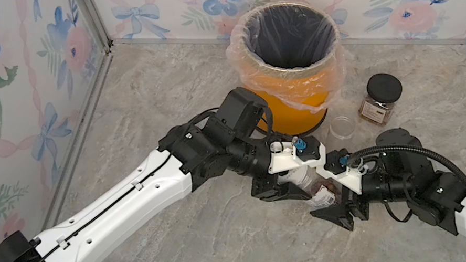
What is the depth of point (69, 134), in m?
1.07
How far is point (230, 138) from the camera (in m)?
0.57
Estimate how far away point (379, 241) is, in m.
0.86
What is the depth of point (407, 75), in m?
1.16
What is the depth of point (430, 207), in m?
0.59
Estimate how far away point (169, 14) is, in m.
1.19
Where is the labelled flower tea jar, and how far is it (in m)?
(384, 87), 0.992 m
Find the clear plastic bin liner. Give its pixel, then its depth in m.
(274, 48), 1.029 m
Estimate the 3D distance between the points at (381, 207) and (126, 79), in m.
0.78
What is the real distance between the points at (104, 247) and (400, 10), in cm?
102.8
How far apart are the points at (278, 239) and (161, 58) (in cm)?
63.8
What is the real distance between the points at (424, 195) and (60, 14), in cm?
96.3
